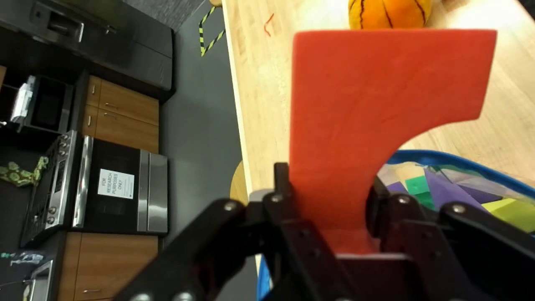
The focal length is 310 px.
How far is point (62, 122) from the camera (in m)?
2.36
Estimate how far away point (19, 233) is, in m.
2.13
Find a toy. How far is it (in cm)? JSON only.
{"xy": [374, 14], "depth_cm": 49.4}
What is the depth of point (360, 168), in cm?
12.9
